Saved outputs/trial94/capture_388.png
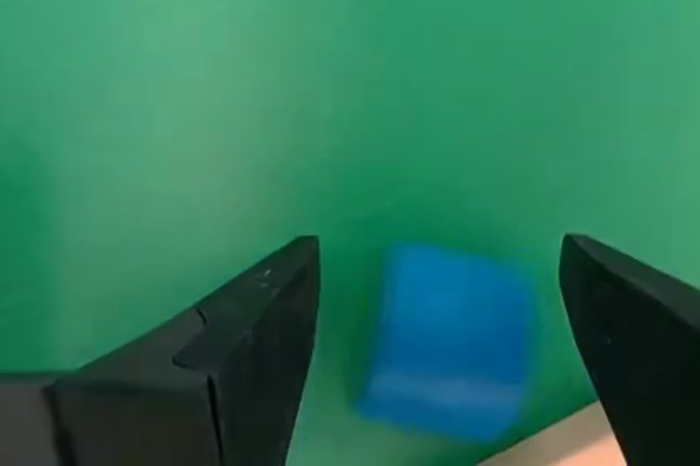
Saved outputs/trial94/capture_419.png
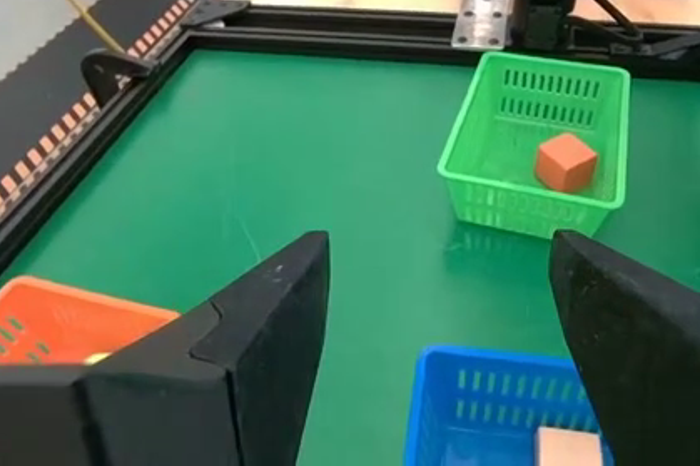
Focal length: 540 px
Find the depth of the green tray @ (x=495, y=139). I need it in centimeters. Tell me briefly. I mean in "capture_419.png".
I'd estimate 44.0 cm.
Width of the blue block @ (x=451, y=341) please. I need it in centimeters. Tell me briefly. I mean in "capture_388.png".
My estimate is 3.6 cm.
